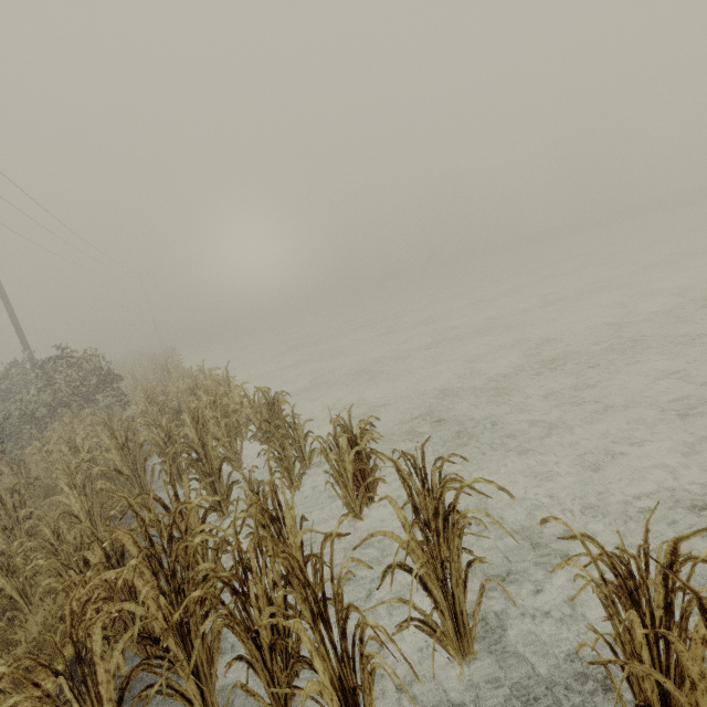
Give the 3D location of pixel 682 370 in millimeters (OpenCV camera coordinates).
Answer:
(5999, 313, 6453)

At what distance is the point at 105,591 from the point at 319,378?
10228 millimetres

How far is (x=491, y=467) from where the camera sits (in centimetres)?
527

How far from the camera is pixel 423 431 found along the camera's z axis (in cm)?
695

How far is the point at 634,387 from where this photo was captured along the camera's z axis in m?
6.36

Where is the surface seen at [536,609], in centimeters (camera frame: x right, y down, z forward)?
(163, 228, 316)

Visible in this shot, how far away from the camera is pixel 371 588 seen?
12.6ft

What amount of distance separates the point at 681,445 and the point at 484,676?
3.97m

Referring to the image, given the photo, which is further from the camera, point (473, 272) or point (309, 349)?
point (473, 272)

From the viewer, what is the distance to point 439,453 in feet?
19.8

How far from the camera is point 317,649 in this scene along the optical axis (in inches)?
82.2

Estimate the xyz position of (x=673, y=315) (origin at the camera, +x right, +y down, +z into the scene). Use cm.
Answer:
(838, -100, 926)

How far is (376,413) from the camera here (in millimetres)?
8461

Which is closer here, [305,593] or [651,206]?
[305,593]

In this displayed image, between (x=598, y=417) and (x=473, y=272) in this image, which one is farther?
(x=473, y=272)

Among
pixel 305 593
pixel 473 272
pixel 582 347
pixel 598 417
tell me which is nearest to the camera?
pixel 305 593

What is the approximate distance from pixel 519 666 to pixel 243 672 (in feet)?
8.00

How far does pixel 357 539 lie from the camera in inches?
181

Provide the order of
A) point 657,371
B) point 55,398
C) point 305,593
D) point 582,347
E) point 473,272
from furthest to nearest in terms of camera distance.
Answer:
point 473,272 > point 55,398 > point 582,347 > point 657,371 > point 305,593

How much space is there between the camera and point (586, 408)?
613 cm
